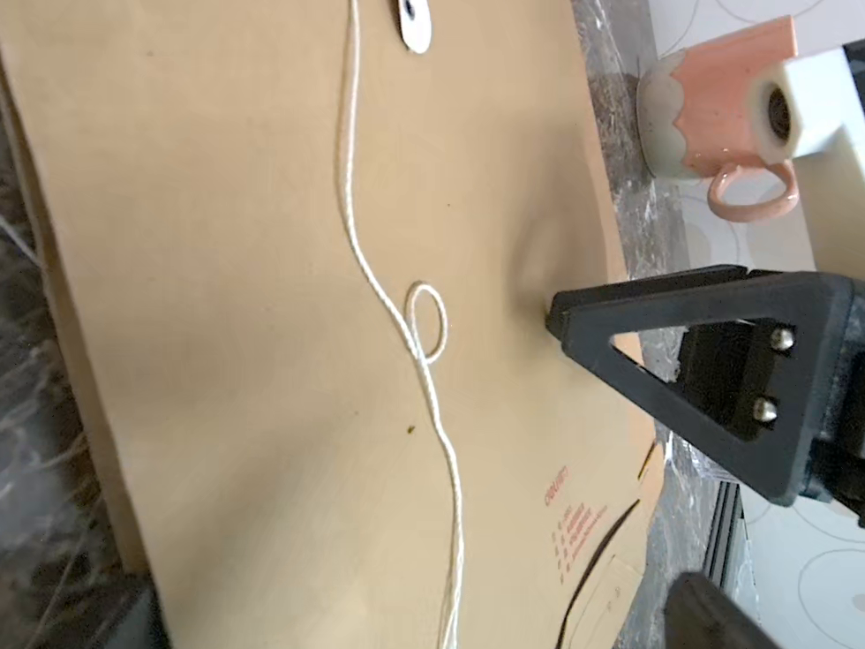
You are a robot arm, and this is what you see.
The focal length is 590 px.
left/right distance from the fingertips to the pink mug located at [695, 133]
Measured sideways from the fingers, the position of the pink mug located at [695, 133] is 0.187 m to the right.
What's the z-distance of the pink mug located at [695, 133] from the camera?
The pink mug located at [695, 133] appears at a camera distance of 0.387 m.
